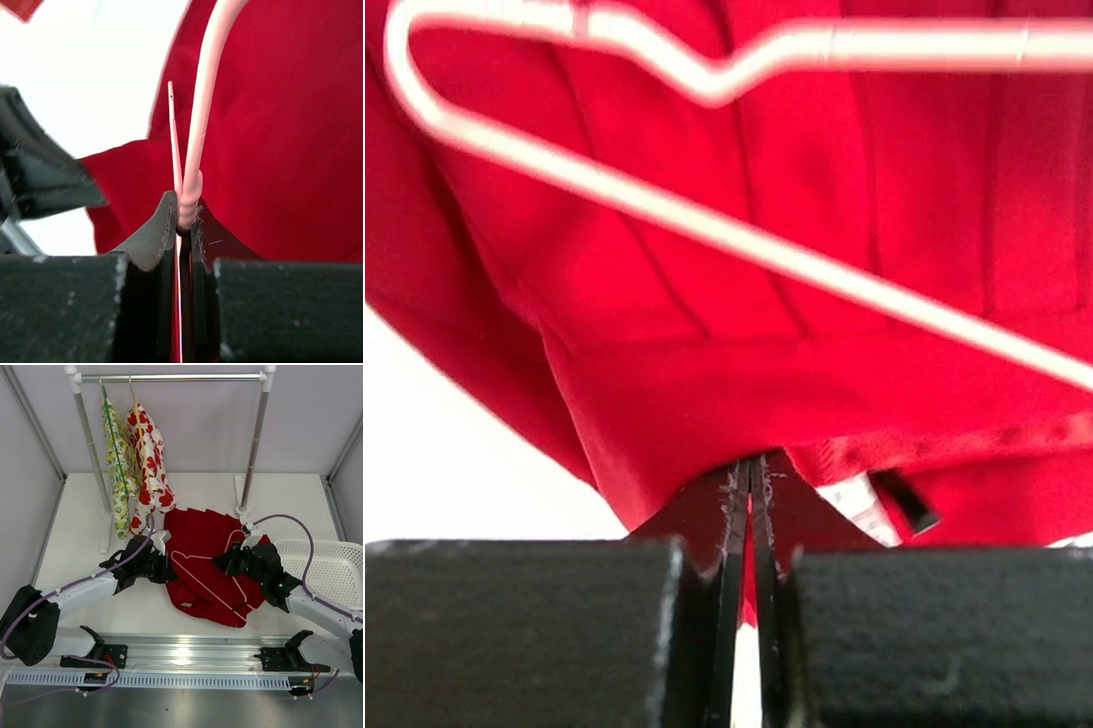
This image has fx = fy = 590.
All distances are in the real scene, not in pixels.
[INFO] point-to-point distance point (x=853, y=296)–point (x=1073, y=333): 6.6 centimetres
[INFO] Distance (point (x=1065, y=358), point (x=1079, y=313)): 1.4 centimetres
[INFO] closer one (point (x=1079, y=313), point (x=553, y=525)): Point (x=1079, y=313)
